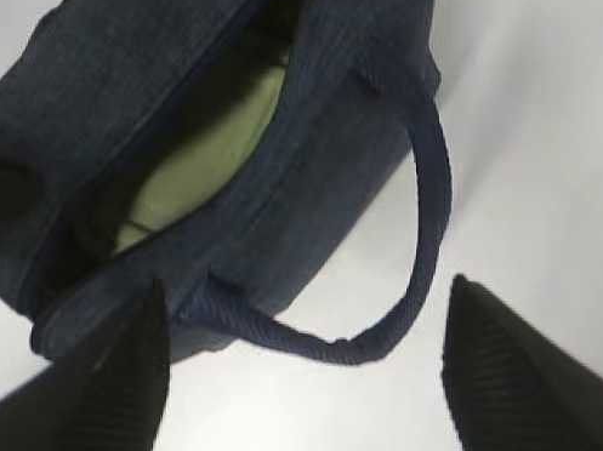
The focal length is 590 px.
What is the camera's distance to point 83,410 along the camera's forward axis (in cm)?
8.0

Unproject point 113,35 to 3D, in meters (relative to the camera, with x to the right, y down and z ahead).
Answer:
(-0.074, -0.075, 0.234)

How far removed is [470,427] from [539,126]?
32.3 centimetres

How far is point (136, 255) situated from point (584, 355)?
29.6 cm

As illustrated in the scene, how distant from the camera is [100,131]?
0.233 m

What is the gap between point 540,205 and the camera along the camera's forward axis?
0.385 m

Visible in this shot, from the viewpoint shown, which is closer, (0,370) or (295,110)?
(295,110)

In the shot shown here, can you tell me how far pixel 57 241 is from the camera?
23.9 centimetres

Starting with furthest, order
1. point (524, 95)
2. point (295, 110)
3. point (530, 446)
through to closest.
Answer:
point (524, 95) > point (295, 110) > point (530, 446)

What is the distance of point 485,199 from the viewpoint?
390mm

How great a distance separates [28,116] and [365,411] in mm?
275

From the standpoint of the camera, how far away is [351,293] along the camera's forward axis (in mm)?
401

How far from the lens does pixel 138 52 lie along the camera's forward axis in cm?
23.2

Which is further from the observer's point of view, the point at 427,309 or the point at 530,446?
the point at 427,309

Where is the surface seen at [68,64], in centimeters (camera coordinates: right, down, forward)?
(-9.3, -6.4, 23.7)

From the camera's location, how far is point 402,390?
15.53 inches

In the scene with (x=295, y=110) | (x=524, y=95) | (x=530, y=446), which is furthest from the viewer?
(x=524, y=95)

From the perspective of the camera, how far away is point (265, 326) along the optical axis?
0.223 m

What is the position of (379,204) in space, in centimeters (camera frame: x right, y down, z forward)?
(5.2, -1.4, 39.9)

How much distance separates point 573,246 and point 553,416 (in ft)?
1.108

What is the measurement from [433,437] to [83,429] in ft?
1.143

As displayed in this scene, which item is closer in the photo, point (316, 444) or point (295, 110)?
point (295, 110)

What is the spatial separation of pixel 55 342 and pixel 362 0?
166mm
